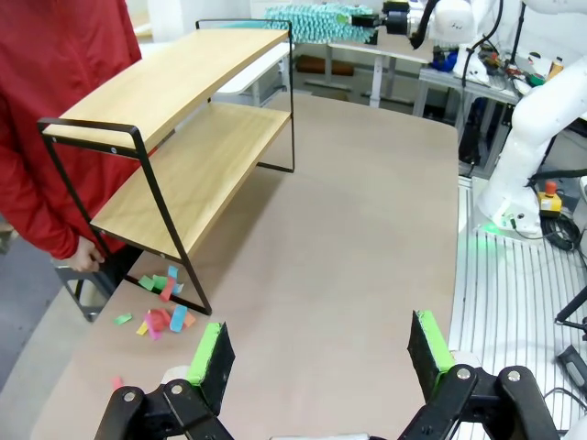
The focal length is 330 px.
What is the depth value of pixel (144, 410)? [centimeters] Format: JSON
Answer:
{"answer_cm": 8.3}
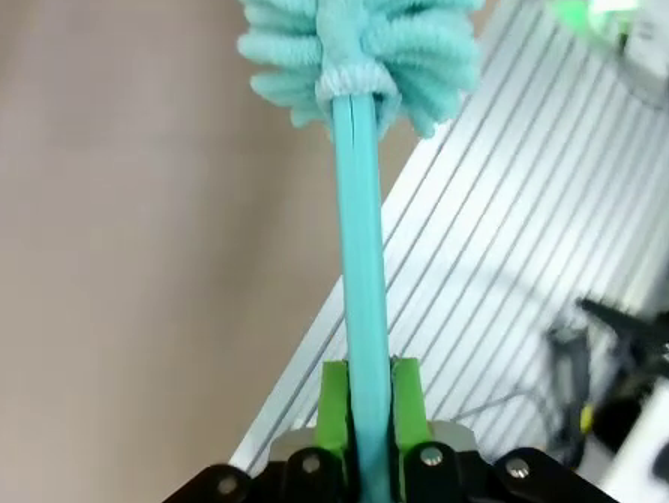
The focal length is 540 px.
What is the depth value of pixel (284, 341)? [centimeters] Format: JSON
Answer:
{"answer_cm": 45.0}
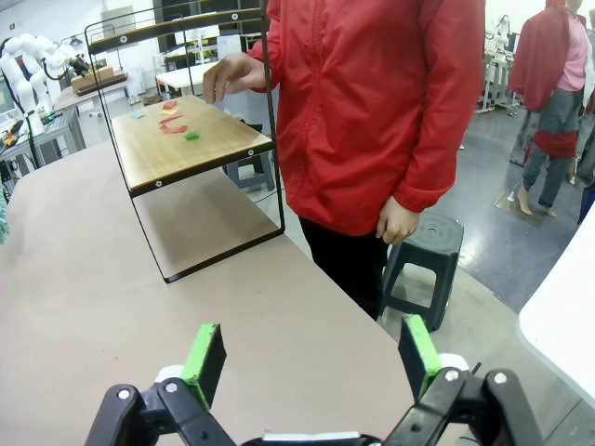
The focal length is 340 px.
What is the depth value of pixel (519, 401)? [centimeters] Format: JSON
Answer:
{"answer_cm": 7.3}
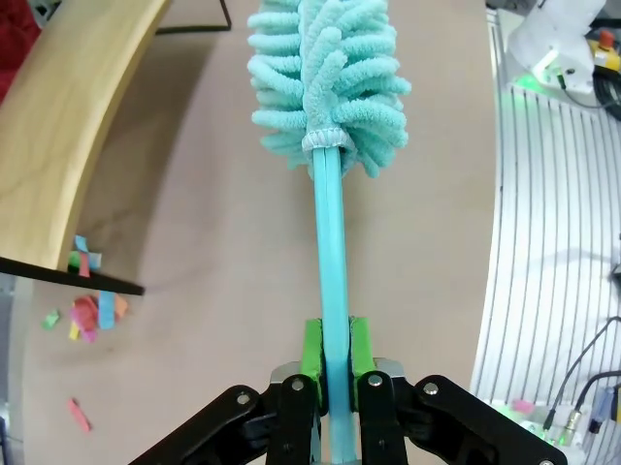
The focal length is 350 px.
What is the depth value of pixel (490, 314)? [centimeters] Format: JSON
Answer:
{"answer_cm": 50.1}
